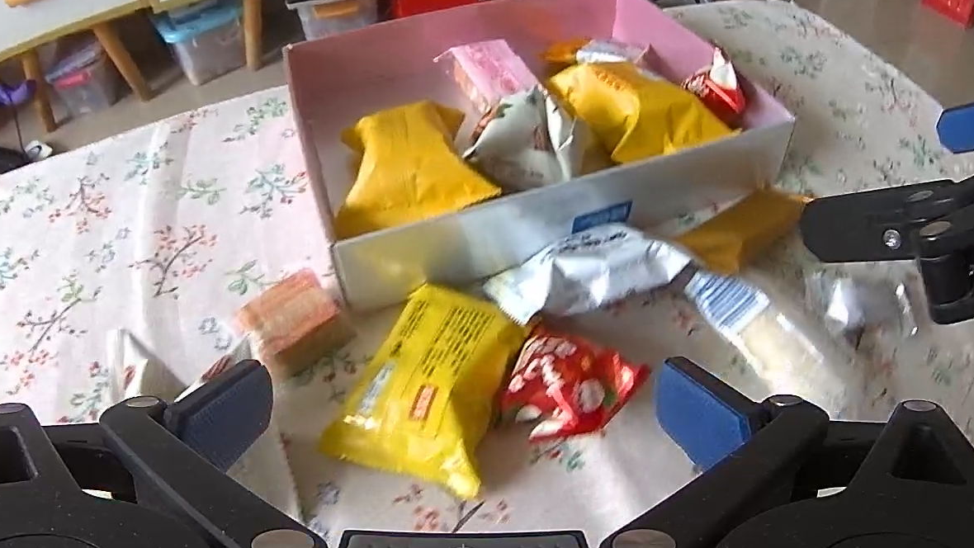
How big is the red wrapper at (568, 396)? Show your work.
Actual size ≈ 3.7 cm
Endpoints: (550, 438), (593, 344)
Size in the image = √((593 - 550)² + (438 - 344)²) = 103 px
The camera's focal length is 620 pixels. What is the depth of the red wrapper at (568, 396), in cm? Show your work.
Distance = focal length × actual size / size in the image = 620 × 3.7 / 103 = 22.3 cm
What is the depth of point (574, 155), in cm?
28.2
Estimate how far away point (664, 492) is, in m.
0.205
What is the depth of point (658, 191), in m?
0.287
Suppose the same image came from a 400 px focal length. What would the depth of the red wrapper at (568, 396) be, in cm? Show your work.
Distance = focal length × actual size / size in the image = 400 × 3.7 / 103 = 14.4 cm
